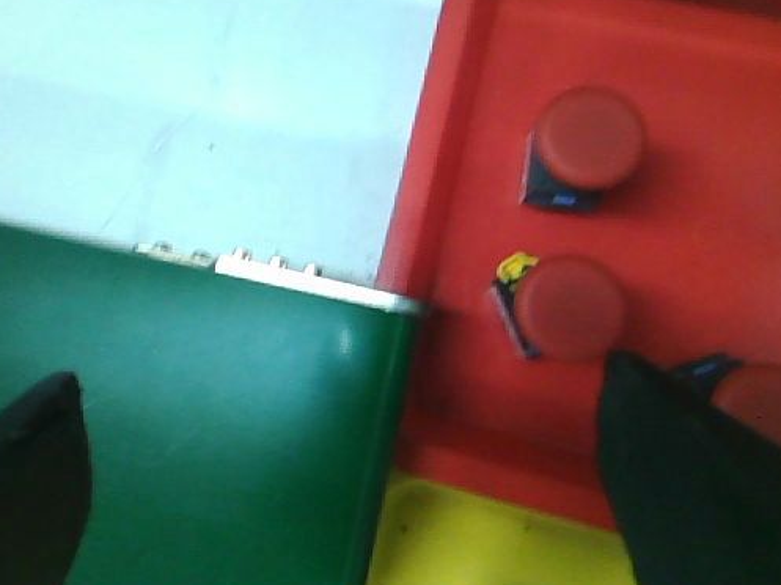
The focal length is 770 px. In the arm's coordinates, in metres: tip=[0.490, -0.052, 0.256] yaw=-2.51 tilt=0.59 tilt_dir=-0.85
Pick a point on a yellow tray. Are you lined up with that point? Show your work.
Yellow tray: pixel (497, 544)
Going straight down, the gripper lands at: (381, 405)
Gap right in the image ≈ 0.045 m
Gap up in the image ≈ -0.057 m
Image right, in the arm's axes = (cos(yaw), sin(yaw)) = (cos(-2.51), sin(-2.51)) = (-0.807, -0.590)
Image up, in the arm's axes = (-sin(yaw), cos(yaw)) = (0.590, -0.807)
Move = gap right · image right + gap up · image up = 0.045 · (-0.807, -0.590) + (-0.057) · (0.590, -0.807) = (-0.070, 0.019) m
Target = tip + move = (0.490, -0.052) + (-0.070, 0.019) = (0.420, -0.033) m
Distance to move = √((-0.070)² + 0.019²) = 0.073 m
Lined up (within 0.02 m)? 0.073 ≥ 0.02, so no
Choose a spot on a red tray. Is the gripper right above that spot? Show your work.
Red tray: pixel (717, 41)
Going straight down, the gripper lands at: (381, 405)
Gap right in the image ≈ 0.153 m
Gap up in the image ≈ 0.155 m
Image right, in the arm's axes = (cos(yaw), sin(yaw)) = (cos(-2.51), sin(-2.51)) = (-0.807, -0.590)
Image up, in the arm's axes = (-sin(yaw), cos(yaw)) = (0.590, -0.807)
Move = gap right · image right + gap up · image up = 0.153 · (-0.807, -0.590) + 0.155 · (0.590, -0.807) = (-0.032, -0.215) m
Target = tip + move = (0.490, -0.052) + (-0.032, -0.215) = (0.458, -0.267) m
Distance to move = √((-0.032)² + (-0.215)²) = 0.217 m
Lined up (within 0.02 m)? 0.217 ≥ 0.02, so no
